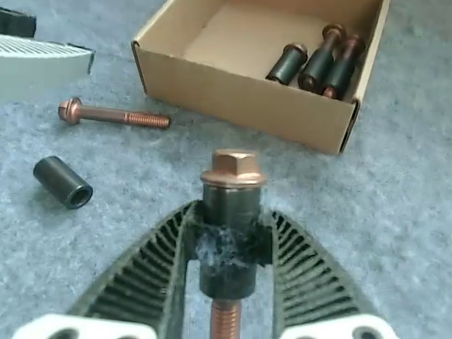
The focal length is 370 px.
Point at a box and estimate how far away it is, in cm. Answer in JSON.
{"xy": [235, 98], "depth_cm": 24.7}
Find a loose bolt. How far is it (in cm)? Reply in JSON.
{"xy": [114, 116], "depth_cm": 26.0}
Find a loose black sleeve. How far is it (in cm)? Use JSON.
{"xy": [63, 182], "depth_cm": 21.9}
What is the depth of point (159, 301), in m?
0.08
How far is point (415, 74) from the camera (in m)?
0.31
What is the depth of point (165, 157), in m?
0.25
